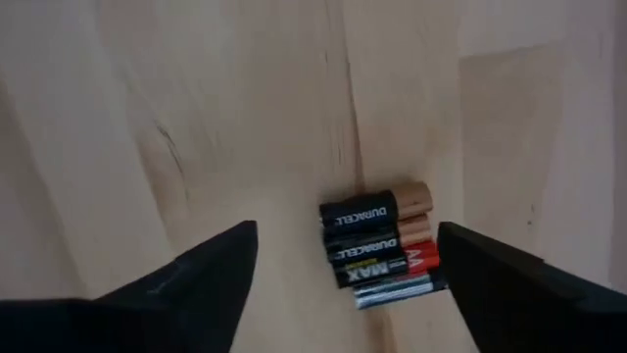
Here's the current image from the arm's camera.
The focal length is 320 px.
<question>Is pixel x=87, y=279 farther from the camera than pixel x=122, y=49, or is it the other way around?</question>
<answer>pixel x=87, y=279</answer>
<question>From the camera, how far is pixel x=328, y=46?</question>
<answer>about 126mm</answer>
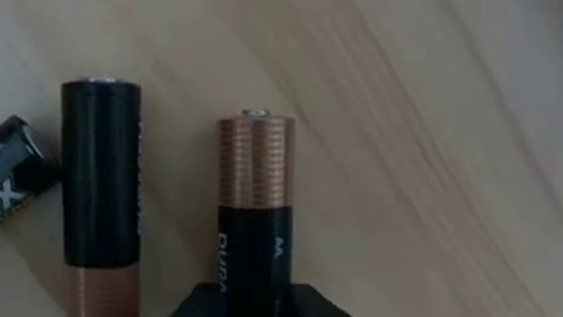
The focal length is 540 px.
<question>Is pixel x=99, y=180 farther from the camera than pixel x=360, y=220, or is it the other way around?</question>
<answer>pixel x=360, y=220</answer>
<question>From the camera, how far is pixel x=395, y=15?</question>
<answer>about 115mm</answer>
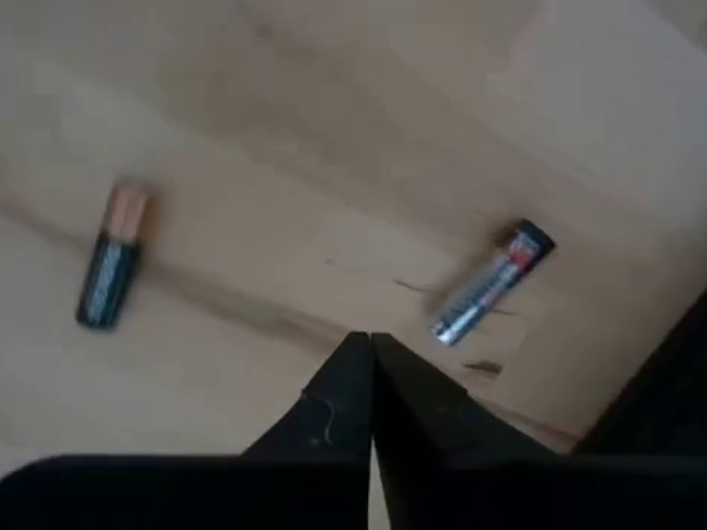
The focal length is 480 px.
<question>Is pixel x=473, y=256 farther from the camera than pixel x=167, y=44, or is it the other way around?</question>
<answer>pixel x=473, y=256</answer>
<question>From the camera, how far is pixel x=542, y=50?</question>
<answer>about 146mm</answer>
